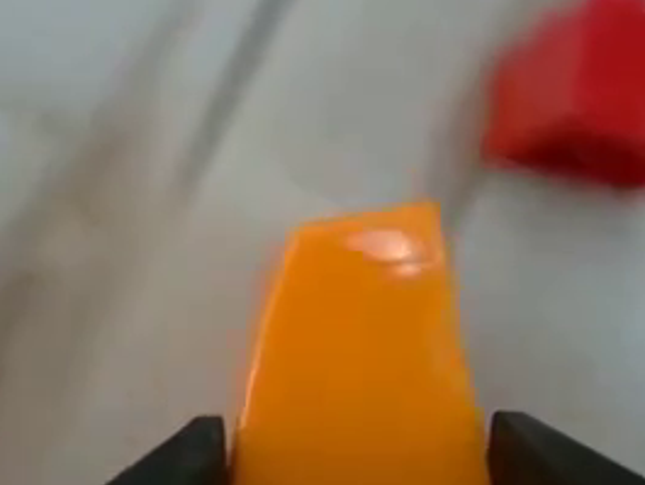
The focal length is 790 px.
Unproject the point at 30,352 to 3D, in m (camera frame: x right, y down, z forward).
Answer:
(-0.045, 0.017, 0.118)

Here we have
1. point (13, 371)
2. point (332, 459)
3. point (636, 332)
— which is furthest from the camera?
point (636, 332)

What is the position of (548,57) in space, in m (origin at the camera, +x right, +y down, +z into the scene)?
(0.032, -0.026, 0.116)

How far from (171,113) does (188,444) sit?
5.6 cm

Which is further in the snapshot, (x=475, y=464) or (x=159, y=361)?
(x=159, y=361)

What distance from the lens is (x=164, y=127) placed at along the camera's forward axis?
125 mm

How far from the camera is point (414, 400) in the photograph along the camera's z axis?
9.9cm

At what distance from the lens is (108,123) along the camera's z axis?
123 millimetres

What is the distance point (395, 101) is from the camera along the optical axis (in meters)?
0.13

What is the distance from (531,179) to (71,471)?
89mm

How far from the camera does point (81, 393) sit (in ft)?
0.39

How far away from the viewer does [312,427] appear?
3.85 inches

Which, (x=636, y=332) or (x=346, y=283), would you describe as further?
(x=636, y=332)

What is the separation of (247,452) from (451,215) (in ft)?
0.18

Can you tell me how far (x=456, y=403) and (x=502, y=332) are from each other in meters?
0.04

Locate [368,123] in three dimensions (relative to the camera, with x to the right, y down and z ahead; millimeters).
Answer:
(7, -19, 131)

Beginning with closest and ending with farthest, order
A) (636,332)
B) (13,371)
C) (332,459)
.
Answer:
1. (332,459)
2. (13,371)
3. (636,332)

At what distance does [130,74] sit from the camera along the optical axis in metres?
0.12

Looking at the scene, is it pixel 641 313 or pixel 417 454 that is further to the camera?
pixel 641 313

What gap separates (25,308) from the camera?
11.9 centimetres

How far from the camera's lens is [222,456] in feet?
0.31

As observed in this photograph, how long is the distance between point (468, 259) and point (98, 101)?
2.55 inches
